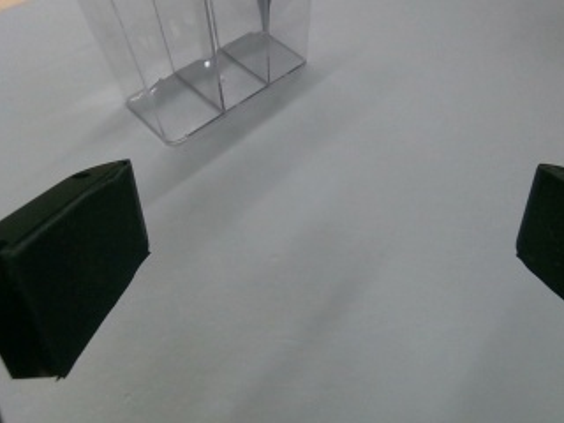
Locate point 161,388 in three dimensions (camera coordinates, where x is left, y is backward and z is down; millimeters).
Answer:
(54, -176, 80)

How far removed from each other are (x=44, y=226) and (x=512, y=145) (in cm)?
27.5

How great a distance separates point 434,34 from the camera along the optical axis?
1.041 ft

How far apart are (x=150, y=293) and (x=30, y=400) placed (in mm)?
65

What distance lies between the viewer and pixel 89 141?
9.99 inches

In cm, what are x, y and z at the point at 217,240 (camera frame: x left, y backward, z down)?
(3.5, -21.5, 1.6)

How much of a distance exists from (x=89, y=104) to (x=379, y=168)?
0.663ft

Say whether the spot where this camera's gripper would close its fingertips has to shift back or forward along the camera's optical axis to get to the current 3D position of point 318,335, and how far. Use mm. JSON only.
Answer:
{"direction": "forward", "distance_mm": 80}

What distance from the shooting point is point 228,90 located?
25.8cm

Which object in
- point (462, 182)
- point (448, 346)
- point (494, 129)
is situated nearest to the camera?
point (448, 346)

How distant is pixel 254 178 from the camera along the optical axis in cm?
23.7

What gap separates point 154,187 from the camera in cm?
23.5

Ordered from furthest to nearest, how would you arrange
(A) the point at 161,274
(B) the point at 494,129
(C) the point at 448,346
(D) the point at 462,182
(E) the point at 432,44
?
(E) the point at 432,44
(B) the point at 494,129
(D) the point at 462,182
(A) the point at 161,274
(C) the point at 448,346

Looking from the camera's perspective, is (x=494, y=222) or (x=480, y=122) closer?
(x=494, y=222)

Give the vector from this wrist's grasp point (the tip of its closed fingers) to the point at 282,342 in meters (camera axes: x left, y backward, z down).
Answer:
(0.012, -0.078, 0.068)

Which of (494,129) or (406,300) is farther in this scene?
(494,129)

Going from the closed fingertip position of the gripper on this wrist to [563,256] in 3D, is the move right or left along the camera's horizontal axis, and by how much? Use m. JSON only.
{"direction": "right", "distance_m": 0.045}

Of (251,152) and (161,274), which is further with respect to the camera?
(251,152)

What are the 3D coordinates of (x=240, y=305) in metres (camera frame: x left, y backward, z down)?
(0.020, -0.195, 0.048)

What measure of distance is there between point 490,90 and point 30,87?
335mm

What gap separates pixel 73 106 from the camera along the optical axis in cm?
27.1

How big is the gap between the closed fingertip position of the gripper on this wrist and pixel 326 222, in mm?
115

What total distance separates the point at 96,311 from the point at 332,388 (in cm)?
13.2

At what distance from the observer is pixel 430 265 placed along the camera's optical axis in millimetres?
206

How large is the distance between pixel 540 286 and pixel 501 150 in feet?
0.317

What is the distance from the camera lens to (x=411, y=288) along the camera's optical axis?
199 millimetres

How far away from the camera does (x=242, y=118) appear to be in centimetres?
26.4
